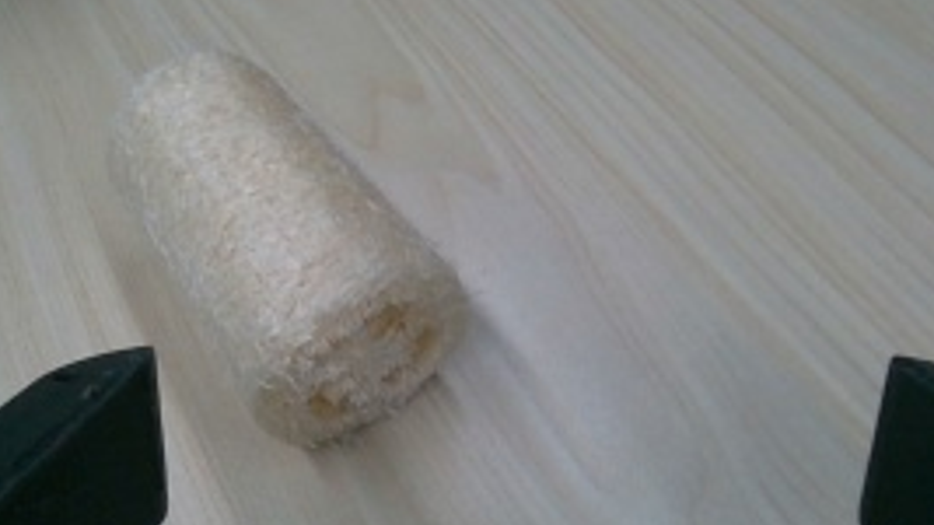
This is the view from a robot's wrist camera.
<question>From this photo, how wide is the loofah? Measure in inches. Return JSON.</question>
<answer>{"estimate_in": 1.6}</answer>
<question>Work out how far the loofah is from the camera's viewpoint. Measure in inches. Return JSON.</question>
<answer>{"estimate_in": 5.4}</answer>
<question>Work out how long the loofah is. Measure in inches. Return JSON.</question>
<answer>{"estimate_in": 3.4}</answer>
